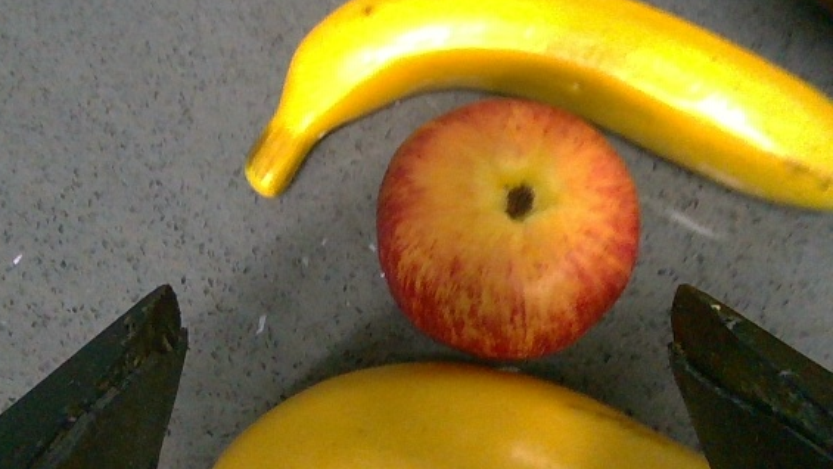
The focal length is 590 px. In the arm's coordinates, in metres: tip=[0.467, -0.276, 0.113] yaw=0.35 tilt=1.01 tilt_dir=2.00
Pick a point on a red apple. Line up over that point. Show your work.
Red apple: at (507, 226)
Spot straight below the gripper: (420, 358)
Gap right in the image ≈ 0.022 m
Gap up in the image ≈ 0.024 m
Image right, in the arm's axes = (cos(yaw), sin(yaw)) = (cos(0.35), sin(0.35)) = (0.939, 0.343)
Image up, in the arm's axes = (-sin(yaw), cos(yaw)) = (-0.343, 0.939)
Move = gap right * image right + gap up * image up = 0.022 * (0.939, 0.343) + 0.024 * (-0.343, 0.939) = (0.012, 0.030) m
Goal = tip + move = (0.467, -0.276) + (0.012, 0.030) = (0.479, -0.246) m
Distance to move = sqrt(0.012^2 + 0.030^2) = 0.032 m
Already lined up (within 0.02 m)? 0.032 >= 0.02, so no
